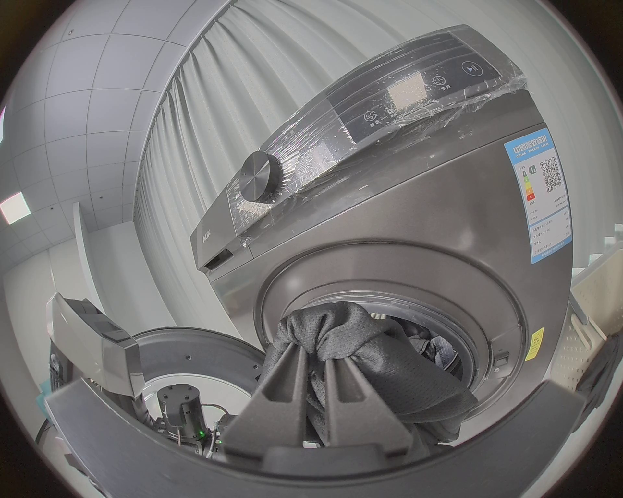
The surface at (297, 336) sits 7.4 cm from the camera.
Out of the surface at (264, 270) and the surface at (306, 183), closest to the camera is the surface at (306, 183).
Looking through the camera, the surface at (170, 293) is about 218.3 cm away.
